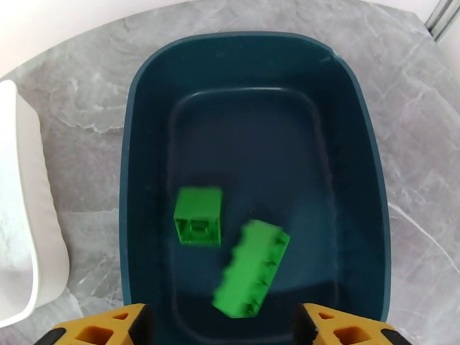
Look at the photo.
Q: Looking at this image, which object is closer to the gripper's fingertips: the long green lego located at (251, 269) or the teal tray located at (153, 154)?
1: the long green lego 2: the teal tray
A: 1
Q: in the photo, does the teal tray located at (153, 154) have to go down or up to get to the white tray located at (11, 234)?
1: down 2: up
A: 1
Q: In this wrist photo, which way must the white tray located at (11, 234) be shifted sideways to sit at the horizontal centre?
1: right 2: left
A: 1
